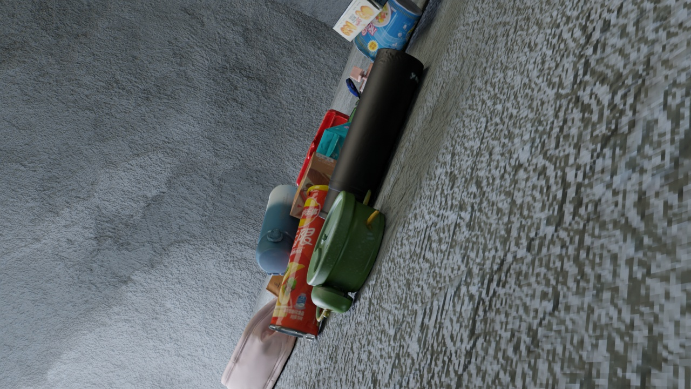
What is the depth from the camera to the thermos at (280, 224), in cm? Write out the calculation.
Edges: (289, 185), (267, 274)
Actual span parallel to the image plane ≈ 15.4 cm
Span in pixels = √((289 - 267)² + (274 - 185)²) = 92 px
Focal length ≈ 500 px
Distance from the camera = focal length × actual span / span in pixels = 500 × 15.4 / 92 = 83.7 cm
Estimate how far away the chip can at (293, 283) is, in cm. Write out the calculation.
Edges: (328, 185), (287, 334)
Actual span parallel to the image plane ≈ 22.4 cm
Span in pixels = √((328 - 287)² + (334 - 185)²) = 155 px
Distance from the camera = focal length × actual span / span in pixels = 500 × 22.4 / 155 = 72.3 cm
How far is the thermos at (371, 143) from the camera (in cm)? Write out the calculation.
Edges: (389, 48), (325, 218)
Actual span parallel to the image plane ≈ 25.2 cm
Span in pixels = √((389 - 325)² + (218 - 48)²) = 182 px
Distance from the camera = focal length × actual span / span in pixels = 500 × 25.2 / 182 = 69.2 cm
